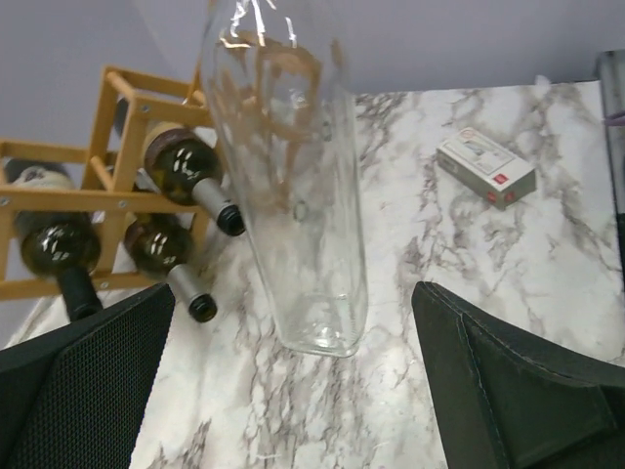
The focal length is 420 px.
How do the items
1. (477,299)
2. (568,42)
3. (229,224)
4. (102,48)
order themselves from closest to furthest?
1. (229,224)
2. (477,299)
3. (568,42)
4. (102,48)

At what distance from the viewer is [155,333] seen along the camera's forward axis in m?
0.13

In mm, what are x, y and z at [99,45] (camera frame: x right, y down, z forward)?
(-356, -315, 703)

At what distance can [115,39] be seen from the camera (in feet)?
2.40

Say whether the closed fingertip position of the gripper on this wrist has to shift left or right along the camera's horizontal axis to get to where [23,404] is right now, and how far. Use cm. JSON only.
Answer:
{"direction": "left", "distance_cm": 4.2}

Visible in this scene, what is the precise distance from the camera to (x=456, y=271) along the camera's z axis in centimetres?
46.6

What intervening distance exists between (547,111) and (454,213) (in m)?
0.22

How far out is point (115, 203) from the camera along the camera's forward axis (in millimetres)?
439

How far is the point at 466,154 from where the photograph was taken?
1.713 feet

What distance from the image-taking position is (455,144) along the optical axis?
53.9 cm

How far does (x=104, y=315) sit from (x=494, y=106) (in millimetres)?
631

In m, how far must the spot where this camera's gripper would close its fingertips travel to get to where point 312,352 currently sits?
0.32

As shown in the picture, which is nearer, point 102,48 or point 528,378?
point 528,378

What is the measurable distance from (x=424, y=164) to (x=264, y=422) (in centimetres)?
38.2

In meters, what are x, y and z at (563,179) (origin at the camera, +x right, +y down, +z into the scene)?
(0.300, -0.066, 0.502)

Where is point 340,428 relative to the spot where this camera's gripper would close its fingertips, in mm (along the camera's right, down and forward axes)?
(34, 162, 247)

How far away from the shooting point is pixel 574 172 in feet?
1.65

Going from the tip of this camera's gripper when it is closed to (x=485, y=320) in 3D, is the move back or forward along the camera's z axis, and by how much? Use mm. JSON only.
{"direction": "back", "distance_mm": 43}

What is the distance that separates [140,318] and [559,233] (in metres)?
0.47

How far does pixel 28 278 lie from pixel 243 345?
0.23 m

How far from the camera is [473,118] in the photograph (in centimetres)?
61.0

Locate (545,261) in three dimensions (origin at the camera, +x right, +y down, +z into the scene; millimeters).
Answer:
(246, 28, 444)

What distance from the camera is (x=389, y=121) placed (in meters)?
0.66

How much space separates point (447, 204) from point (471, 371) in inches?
17.77

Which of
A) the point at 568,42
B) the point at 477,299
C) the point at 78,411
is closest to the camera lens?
the point at 78,411

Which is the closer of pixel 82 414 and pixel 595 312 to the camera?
pixel 82 414
